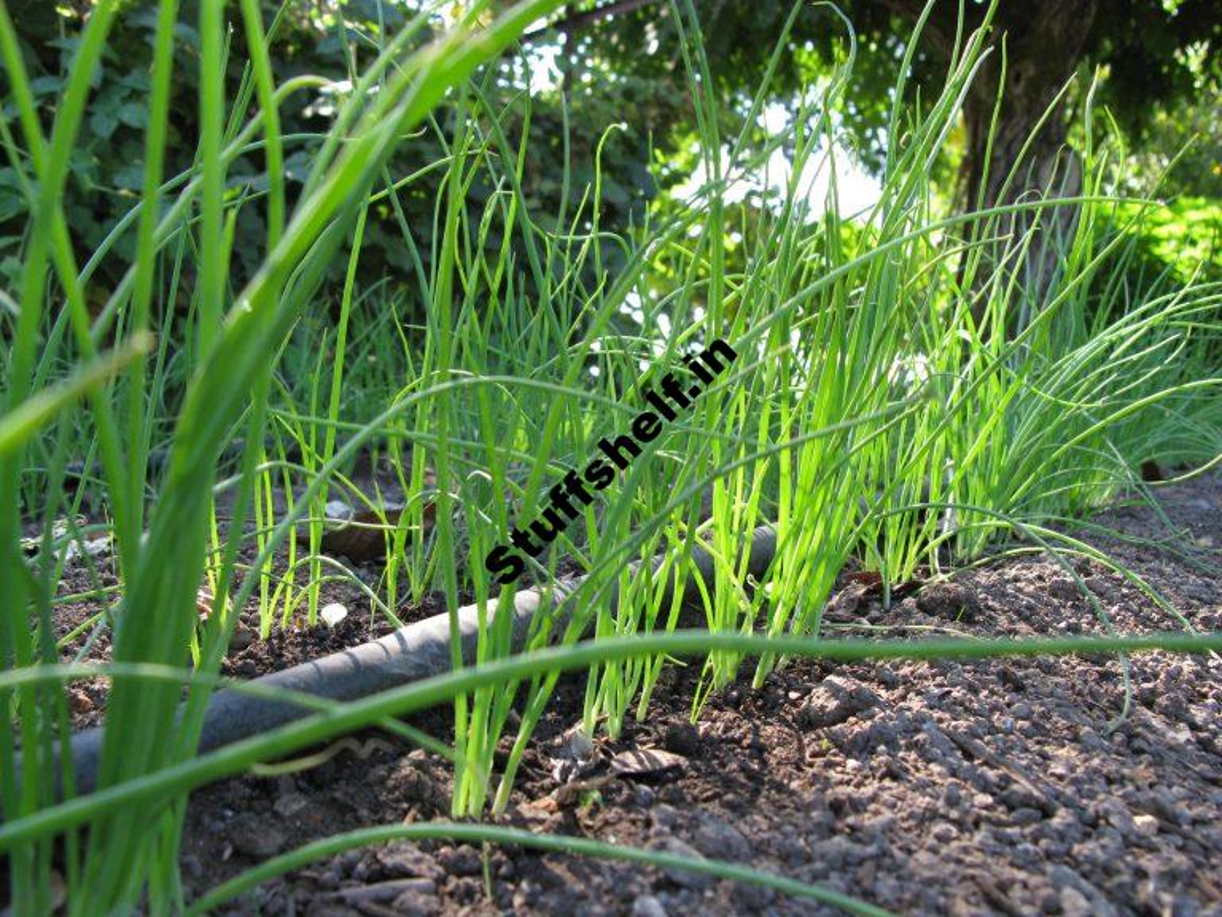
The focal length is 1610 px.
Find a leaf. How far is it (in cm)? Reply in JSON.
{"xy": [645, 761], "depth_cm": 56.0}
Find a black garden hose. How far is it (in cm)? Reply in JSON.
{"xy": [396, 659], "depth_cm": 60.8}
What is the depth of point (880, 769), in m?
0.555
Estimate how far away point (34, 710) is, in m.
0.434
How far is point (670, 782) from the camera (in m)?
0.554
